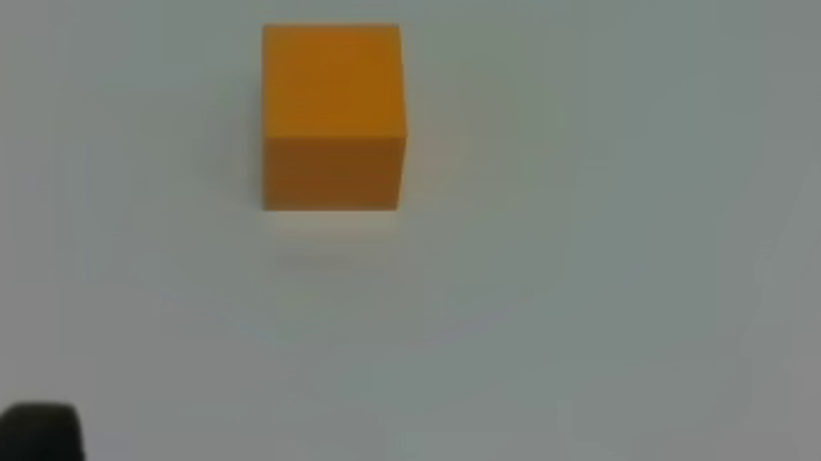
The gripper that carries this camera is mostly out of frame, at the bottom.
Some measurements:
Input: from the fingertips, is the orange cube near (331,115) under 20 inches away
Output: yes
